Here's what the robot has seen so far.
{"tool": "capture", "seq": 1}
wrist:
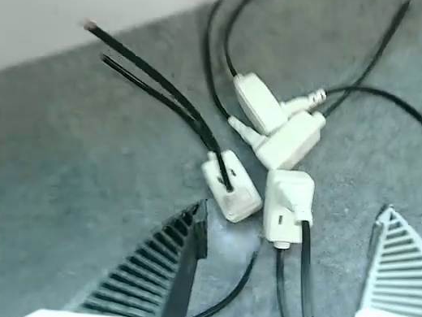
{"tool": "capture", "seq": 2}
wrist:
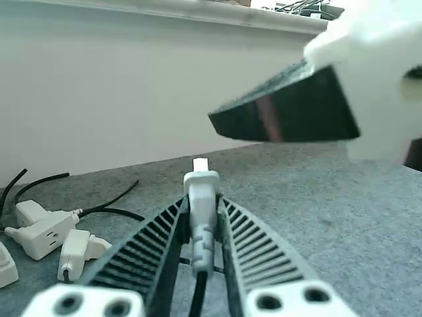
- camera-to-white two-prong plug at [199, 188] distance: 12.7 cm
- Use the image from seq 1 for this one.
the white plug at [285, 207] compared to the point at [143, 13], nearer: The white plug at [285, 207]
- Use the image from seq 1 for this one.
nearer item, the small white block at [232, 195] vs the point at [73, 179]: The small white block at [232, 195]
